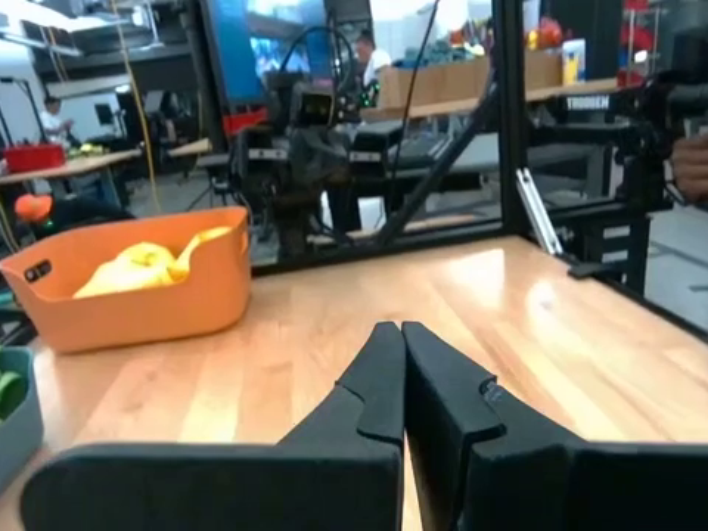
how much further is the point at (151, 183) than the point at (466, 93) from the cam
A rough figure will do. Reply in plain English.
Close to 247 centimetres.
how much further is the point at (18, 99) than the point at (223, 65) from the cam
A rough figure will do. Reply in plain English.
Close to 338 centimetres.
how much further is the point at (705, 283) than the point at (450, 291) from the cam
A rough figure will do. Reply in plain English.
Close to 169 centimetres.
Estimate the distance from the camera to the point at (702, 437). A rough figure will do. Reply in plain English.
That's 32 centimetres.
